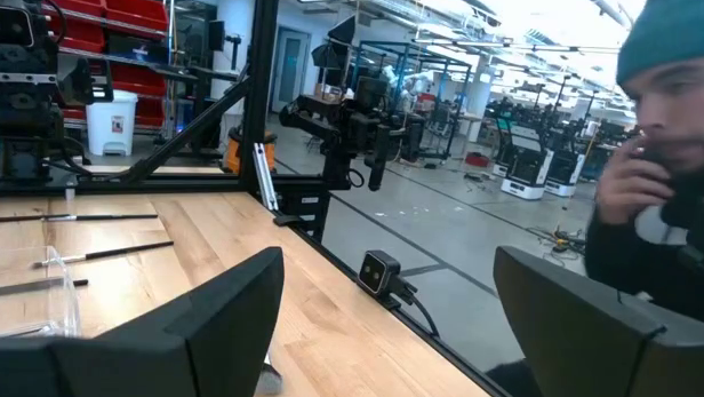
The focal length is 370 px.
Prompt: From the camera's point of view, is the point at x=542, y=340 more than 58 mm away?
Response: Yes.

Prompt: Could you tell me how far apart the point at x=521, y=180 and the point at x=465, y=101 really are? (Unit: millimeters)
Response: Roughly 1190 mm.

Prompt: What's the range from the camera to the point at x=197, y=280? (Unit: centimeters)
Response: The camera is 45.4 cm from the point at x=197, y=280.

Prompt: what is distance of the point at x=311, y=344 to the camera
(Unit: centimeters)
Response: Maybe 38.1 cm.

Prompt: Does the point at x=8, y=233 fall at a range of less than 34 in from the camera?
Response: Yes.

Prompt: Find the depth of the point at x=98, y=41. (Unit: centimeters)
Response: 347.7 cm or so.

